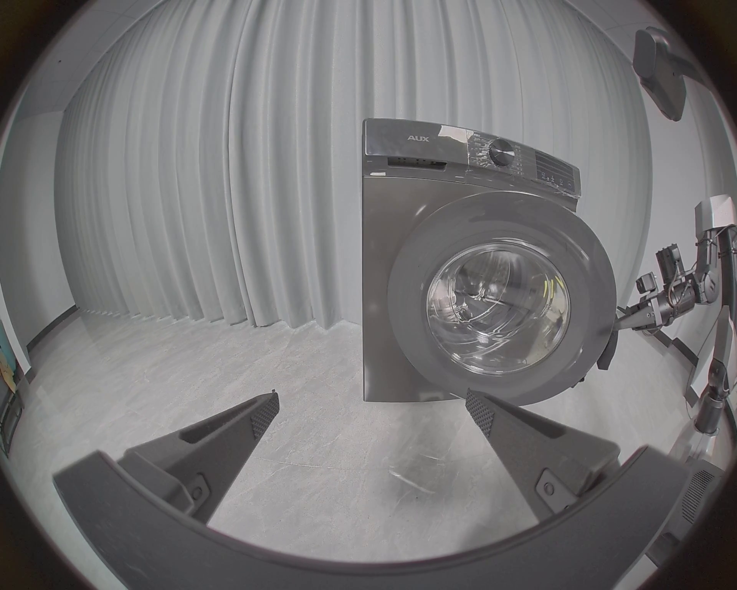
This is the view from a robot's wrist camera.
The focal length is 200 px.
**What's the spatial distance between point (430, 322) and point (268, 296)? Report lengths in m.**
0.923 metres

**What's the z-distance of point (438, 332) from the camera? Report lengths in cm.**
51.1 centimetres

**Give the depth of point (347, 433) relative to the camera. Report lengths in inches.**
22.8 inches

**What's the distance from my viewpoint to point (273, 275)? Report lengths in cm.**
102.5 centimetres

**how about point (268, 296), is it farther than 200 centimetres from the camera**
no

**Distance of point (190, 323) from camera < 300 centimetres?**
yes

